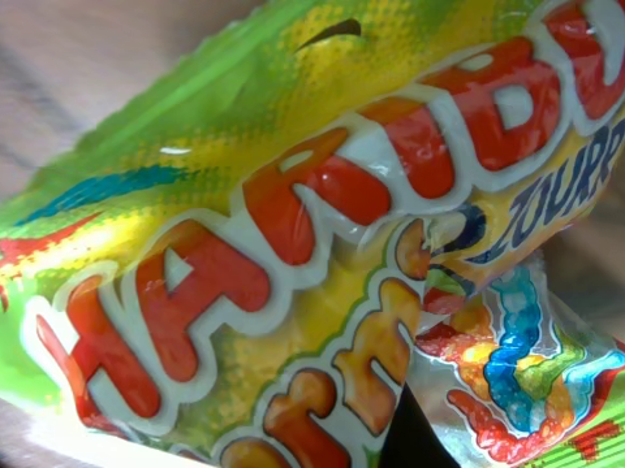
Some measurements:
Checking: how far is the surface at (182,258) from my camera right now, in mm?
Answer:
65
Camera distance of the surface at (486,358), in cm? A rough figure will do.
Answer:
10
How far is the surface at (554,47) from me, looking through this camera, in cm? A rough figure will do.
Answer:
7
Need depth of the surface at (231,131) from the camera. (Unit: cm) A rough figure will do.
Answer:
10
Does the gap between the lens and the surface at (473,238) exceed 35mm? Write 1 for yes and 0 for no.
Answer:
1
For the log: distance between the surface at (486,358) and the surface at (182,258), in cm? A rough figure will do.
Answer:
8
